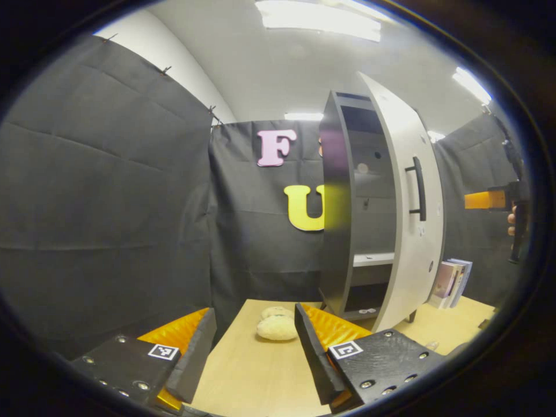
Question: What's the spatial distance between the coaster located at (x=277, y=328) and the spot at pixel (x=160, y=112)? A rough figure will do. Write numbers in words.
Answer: one hundred twenty centimetres

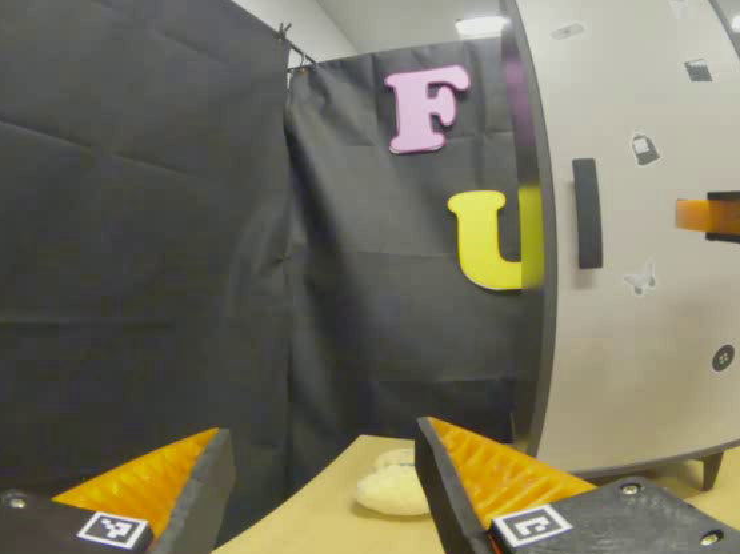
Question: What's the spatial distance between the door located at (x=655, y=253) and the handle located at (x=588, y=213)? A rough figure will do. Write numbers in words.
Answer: eleven centimetres

